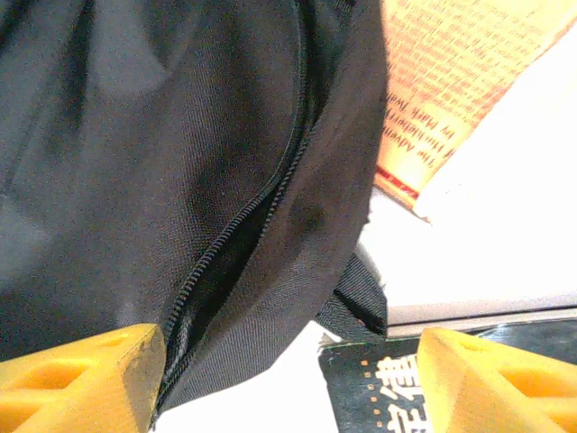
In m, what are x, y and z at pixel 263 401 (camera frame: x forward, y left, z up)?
(0.253, 0.016, -0.135)

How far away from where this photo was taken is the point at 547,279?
189 mm

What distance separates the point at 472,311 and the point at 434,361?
0.459 feet

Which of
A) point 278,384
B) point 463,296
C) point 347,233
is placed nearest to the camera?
point 347,233

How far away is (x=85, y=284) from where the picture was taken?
0.227 meters

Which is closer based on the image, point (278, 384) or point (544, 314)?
point (544, 314)

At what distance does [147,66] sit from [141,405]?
195 millimetres

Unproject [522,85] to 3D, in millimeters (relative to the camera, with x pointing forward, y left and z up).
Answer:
(166, -113, 62)

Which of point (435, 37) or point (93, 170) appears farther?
point (93, 170)

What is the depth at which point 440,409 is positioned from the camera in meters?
0.082

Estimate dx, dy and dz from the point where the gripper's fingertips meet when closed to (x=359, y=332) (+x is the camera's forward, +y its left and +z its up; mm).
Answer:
(100, -39, -30)

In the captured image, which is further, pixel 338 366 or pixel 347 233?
pixel 338 366

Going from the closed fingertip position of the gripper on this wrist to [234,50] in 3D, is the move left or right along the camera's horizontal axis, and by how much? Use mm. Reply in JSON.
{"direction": "left", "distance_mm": 30}

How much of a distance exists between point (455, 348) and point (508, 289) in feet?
0.486

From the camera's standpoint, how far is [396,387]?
8.10 inches

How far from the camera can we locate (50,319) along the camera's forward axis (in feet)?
0.765

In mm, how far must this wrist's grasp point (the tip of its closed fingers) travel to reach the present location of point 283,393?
179

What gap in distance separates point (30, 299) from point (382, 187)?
0.789 feet

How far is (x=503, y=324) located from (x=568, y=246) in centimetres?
5.3

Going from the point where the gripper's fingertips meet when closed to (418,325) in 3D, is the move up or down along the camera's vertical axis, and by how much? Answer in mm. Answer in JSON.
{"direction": "down", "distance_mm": 32}

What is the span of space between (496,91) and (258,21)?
130mm

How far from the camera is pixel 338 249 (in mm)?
170

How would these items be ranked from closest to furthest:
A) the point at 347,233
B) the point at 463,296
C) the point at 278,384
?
the point at 347,233 → the point at 463,296 → the point at 278,384

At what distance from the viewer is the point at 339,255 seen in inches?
6.77

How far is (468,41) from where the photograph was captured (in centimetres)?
17.6

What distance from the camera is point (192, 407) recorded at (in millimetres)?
275

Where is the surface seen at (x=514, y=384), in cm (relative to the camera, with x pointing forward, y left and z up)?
(7.1, -4.7, -3.5)
